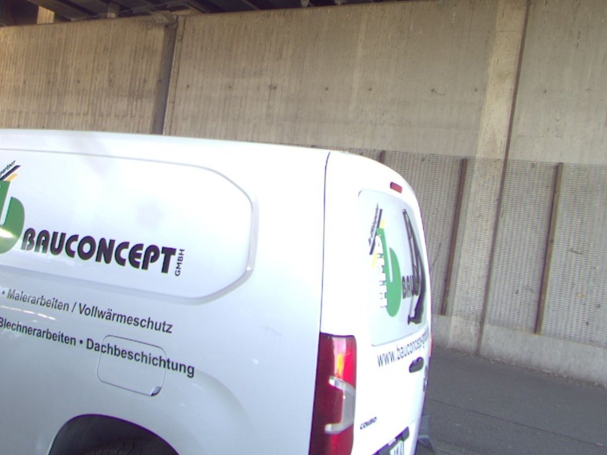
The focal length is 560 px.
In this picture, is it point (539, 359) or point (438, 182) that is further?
point (438, 182)

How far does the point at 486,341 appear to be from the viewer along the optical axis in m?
7.65

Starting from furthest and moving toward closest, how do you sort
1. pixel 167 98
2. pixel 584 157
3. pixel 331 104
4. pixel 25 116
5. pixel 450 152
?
pixel 25 116, pixel 167 98, pixel 331 104, pixel 450 152, pixel 584 157

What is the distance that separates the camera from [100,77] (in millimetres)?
10217

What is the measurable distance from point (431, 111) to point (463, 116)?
414mm

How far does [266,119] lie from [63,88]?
15.2 ft

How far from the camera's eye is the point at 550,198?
7377 millimetres

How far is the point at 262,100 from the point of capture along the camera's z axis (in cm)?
889

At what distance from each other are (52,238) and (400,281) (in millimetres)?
1394

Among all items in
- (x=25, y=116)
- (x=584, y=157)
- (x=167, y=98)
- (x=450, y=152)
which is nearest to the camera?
(x=584, y=157)

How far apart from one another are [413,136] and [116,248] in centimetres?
644

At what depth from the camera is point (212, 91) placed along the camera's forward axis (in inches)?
365

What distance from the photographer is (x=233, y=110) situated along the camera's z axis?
9.08 m

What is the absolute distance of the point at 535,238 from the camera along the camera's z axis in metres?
7.40

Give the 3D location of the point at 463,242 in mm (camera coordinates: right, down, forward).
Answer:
(2014, 182, 7652)

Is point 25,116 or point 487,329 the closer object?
point 487,329

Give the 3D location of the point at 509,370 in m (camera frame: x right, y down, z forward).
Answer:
(2.37, 1.62, 7.11)

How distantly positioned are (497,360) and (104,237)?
6.39 m

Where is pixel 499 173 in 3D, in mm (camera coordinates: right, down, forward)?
(2436, -661, 7636)

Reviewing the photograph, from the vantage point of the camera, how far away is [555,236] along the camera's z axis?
23.9 ft

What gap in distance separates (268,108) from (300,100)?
53 cm

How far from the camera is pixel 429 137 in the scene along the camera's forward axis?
312 inches

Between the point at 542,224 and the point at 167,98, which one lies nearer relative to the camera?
the point at 542,224
